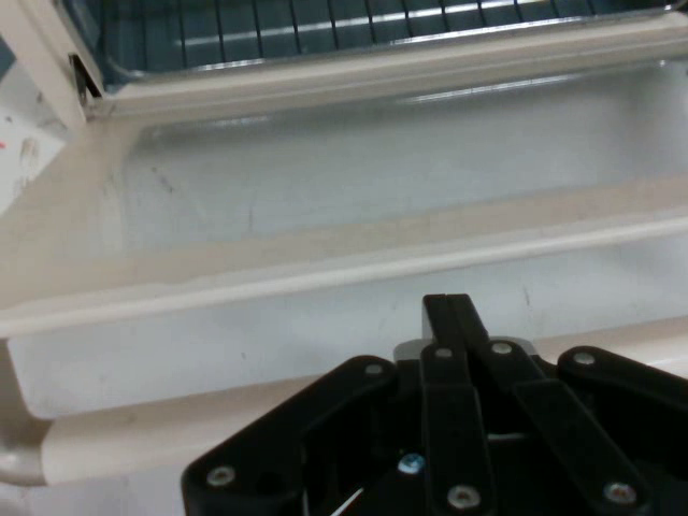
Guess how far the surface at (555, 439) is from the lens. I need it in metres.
Around 0.107 metres.
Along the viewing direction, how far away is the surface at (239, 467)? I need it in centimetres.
Maybe 11.0 centimetres.
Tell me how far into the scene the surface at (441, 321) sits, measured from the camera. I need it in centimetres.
Maybe 17.3 centimetres.
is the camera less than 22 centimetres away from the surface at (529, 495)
yes
